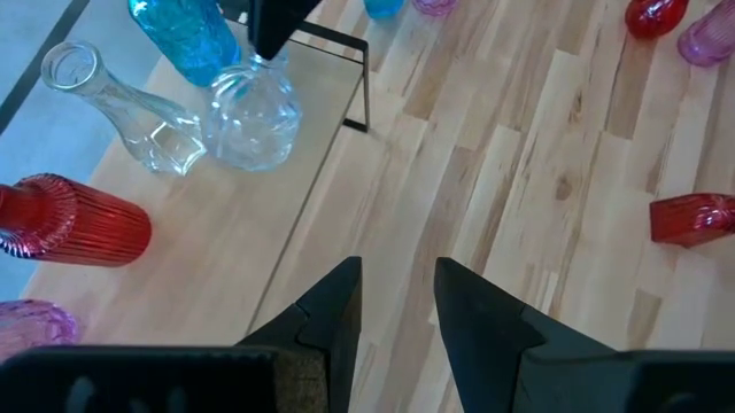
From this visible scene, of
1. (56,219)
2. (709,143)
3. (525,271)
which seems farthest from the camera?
(709,143)

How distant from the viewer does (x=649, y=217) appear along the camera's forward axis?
474mm

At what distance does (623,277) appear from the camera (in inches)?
18.02

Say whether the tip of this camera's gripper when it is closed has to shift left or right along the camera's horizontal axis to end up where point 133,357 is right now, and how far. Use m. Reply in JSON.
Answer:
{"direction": "left", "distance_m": 0.032}

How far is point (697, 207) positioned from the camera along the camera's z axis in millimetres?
412

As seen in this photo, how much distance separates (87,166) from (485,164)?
4.945ft

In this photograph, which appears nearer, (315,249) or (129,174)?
(129,174)

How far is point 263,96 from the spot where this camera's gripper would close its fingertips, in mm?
185

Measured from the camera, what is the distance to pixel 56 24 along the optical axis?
1540 mm

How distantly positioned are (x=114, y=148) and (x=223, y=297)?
0.181m

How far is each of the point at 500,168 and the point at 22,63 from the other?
194.3 cm

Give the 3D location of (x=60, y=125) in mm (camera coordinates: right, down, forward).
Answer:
(-1195, -326, 1421)

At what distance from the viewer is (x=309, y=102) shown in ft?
1.175

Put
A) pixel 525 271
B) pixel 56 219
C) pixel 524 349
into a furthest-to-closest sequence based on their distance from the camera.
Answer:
pixel 525 271
pixel 56 219
pixel 524 349

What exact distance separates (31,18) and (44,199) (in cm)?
194.2

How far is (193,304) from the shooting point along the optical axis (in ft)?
1.038

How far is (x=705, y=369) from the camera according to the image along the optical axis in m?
0.036

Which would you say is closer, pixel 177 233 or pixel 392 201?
pixel 177 233

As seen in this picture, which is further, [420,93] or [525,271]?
[420,93]

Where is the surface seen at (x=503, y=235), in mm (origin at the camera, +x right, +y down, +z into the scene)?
(170, 33, 473)

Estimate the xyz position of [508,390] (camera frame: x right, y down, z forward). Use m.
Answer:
(0.024, 0.031, 0.064)

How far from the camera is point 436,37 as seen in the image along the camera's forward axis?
0.541 meters

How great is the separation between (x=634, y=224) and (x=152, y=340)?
21.83 inches

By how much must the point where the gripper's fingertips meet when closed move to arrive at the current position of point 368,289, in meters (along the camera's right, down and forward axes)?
(-0.012, 0.080, 0.351)

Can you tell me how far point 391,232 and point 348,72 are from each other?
0.668 feet

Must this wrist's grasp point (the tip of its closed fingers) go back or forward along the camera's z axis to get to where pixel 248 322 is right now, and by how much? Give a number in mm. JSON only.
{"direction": "forward", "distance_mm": 204}

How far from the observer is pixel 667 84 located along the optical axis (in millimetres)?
517
